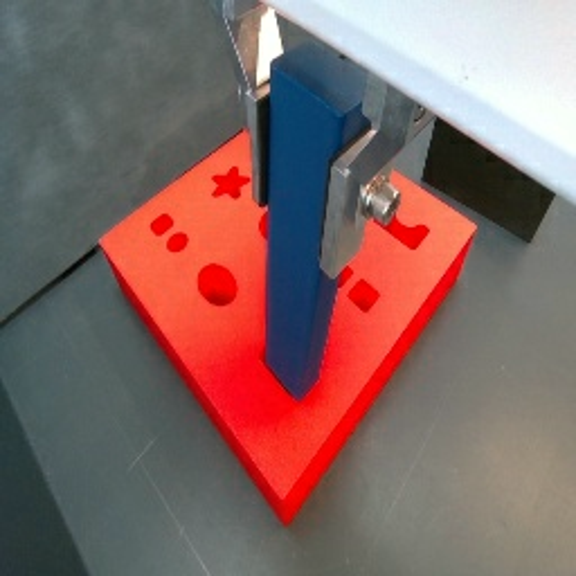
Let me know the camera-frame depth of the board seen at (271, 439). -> Approximately 0.213 m.
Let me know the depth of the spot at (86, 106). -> Approximately 0.362 m.
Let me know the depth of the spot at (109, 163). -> Approximately 0.372 m.
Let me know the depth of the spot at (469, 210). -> Approximately 0.374 m.
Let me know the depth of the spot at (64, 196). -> Approximately 0.351 m.
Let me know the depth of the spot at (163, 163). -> Approximately 0.402 m.
